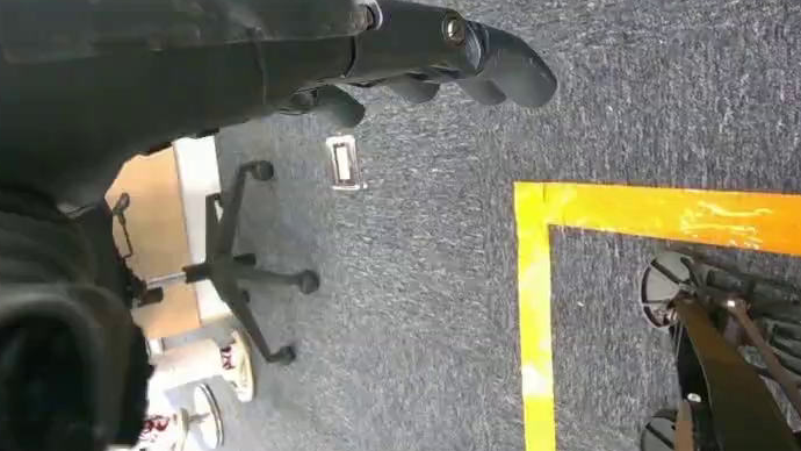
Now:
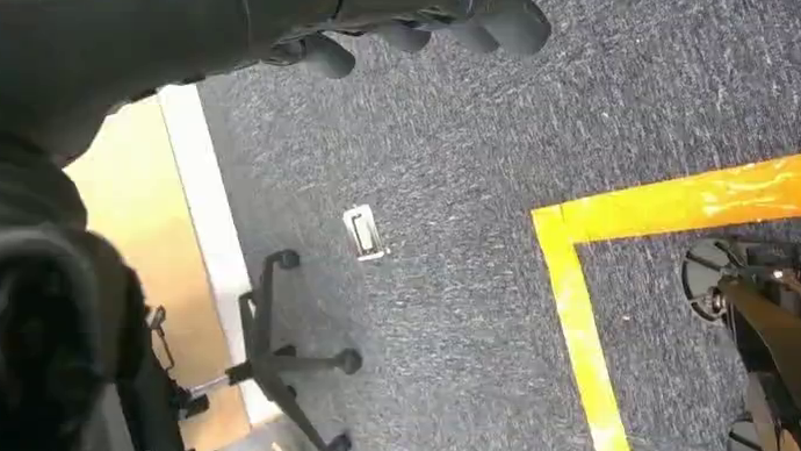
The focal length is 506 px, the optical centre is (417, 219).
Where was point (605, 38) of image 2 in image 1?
[629, 30]
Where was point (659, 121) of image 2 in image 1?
[660, 128]
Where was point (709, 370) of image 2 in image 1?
[644, 367]
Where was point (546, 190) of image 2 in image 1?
[533, 166]
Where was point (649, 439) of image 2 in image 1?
[574, 413]
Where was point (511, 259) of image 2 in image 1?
[484, 224]
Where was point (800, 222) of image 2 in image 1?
[764, 257]
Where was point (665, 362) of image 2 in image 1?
[606, 350]
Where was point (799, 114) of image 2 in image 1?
[794, 156]
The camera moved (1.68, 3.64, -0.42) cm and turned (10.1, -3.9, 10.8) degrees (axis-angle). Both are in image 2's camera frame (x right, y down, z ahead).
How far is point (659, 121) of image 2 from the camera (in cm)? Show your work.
Match in image 1: (660, 128)
Lens distortion: small
With the camera's turn undone = (660, 128) rotated by (-10.1, 3.9, -10.8) degrees = (684, 169)
Parallax in y = 169 - 121 = 48 px
Pixels from centre = 169 - 219 = -50 px
Depth = (focal length * move down - pixels from centre * move ahead) / parallax = (506 * 3.64 - (-50) * (-0.42)) / 48 = (1841.84 - 21) / 48 = 1820.84 / 48 = 37.9 cm
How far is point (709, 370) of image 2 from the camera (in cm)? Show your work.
Match in image 1: (644, 367)
Lens distortion: small
With the camera's turn undone = (644, 367) rotated by (-10.1, 3.9, -10.8) degrees = (739, 422)
Parallax in y = 422 - 370 = 52 px
Pixels from centre = 422 - 219 = 203 px
Depth = (focal length * move down - pixels from centre * move ahead) / parallax = (506 * 3.64 - 203 * (-0.42)) / 52 = (1841.84 - (-85.26)) / 52 = 1927.1 / 52 = 37.1 cm
